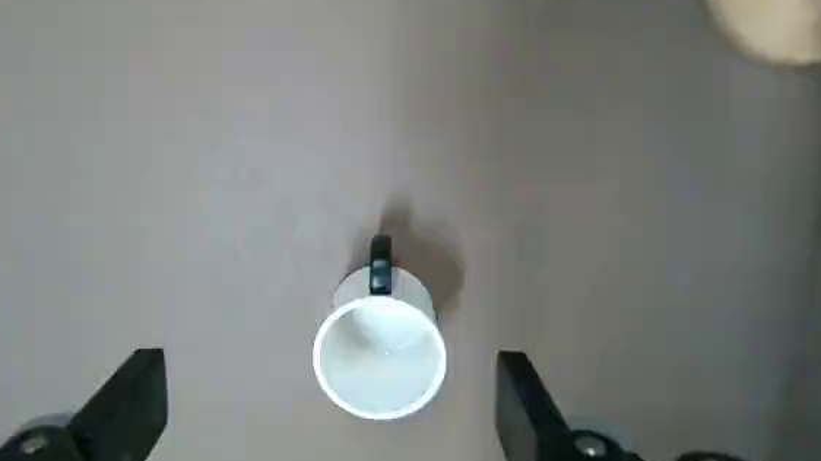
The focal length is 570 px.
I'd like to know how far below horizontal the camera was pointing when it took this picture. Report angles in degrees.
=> 74
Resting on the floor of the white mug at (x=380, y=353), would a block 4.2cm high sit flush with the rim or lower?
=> Yes
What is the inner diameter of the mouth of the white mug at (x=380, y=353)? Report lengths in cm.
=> 8.8
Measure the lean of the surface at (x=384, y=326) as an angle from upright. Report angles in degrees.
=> 81
